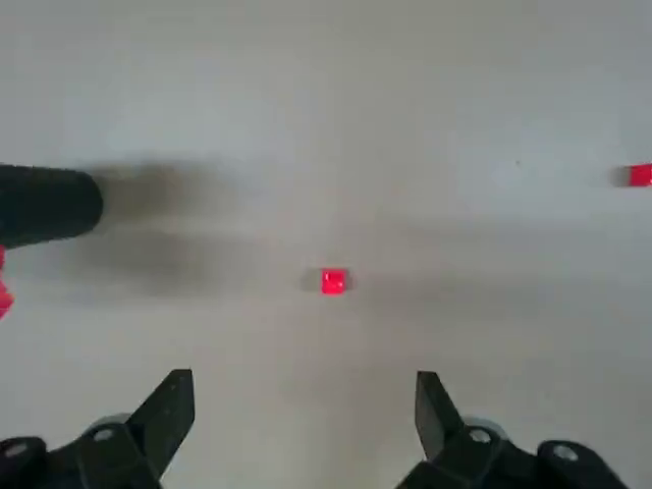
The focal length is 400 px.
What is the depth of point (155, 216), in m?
0.561
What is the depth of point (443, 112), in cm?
55.1
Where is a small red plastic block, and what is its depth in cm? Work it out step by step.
Location: (333, 277)
Edge pixels: (334, 269), (334, 294)
Apparent size = 294 − 269 = 25 px
Real size ≈ 3.6 cm
Distance from the camera = focal length × real size ÷ apparent size = 400 × 3.6 ÷ 25 = 57.6 cm
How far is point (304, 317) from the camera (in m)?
0.584
